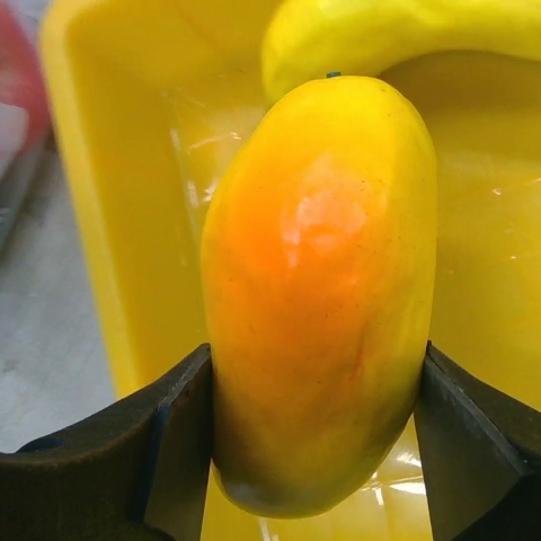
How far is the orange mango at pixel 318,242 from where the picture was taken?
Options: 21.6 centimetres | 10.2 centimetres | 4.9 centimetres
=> 10.2 centimetres
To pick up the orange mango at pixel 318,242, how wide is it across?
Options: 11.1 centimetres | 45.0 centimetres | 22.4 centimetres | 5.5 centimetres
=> 5.5 centimetres
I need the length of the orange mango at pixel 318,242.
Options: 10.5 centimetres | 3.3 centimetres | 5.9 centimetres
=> 10.5 centimetres
